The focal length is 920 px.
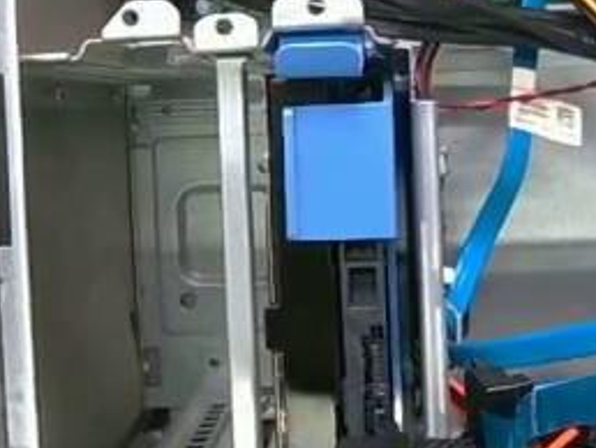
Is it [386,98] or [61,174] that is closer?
[386,98]

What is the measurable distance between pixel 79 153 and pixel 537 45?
0.139m

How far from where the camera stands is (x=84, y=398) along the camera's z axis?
266mm

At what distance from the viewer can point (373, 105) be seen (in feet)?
0.574

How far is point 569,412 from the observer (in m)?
0.187

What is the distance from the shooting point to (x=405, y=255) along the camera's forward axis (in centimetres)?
18.7

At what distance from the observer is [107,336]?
0.293 meters

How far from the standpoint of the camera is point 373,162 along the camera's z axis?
6.94 inches

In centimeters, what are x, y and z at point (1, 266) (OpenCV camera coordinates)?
(-5.5, 0.8, 17.5)

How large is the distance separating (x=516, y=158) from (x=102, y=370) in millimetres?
139

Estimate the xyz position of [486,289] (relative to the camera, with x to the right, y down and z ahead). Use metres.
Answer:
(0.069, 0.024, 0.337)

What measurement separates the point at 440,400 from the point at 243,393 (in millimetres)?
40

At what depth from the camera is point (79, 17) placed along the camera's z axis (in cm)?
26.2

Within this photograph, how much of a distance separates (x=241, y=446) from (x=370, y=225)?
5.2 centimetres

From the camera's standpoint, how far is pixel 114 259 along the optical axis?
0.310 m

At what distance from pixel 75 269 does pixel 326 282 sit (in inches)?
4.21

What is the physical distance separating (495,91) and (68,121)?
152 millimetres

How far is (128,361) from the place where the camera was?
31.5cm

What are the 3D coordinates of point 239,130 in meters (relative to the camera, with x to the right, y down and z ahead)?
(-0.011, -0.019, 0.180)

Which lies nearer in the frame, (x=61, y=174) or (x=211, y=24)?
(x=211, y=24)
